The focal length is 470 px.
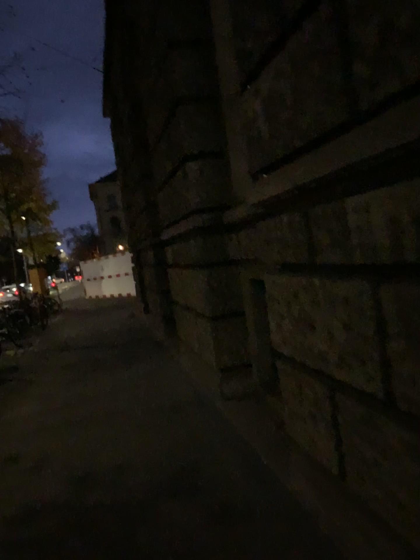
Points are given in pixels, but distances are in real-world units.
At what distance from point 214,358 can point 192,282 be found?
0.86 metres

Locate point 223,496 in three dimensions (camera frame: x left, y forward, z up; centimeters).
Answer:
(-8, 276, -131)

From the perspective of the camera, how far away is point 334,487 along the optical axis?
223cm

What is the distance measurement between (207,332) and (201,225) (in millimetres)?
1035

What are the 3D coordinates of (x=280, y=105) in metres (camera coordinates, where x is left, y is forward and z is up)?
(-0.32, 2.12, 0.76)

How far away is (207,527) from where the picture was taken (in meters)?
2.50

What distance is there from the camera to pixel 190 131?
430 centimetres

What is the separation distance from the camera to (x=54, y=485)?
327 cm

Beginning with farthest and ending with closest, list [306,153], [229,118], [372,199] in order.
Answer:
[229,118] → [306,153] → [372,199]

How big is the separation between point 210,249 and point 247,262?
1.99 ft

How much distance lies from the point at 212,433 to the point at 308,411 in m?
1.52

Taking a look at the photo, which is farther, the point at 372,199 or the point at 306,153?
the point at 306,153

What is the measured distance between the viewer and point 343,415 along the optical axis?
6.61 feet

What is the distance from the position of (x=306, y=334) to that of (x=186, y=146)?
260 cm

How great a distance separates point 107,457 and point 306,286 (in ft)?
7.58

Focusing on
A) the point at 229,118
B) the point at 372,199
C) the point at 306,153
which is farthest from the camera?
the point at 229,118

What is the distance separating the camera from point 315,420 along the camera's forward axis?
2.31 metres

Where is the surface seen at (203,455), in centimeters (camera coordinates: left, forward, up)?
(4, 336, -130)

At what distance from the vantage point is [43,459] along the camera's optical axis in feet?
12.4

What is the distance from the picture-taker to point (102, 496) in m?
3.00

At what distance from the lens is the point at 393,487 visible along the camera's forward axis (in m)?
1.71
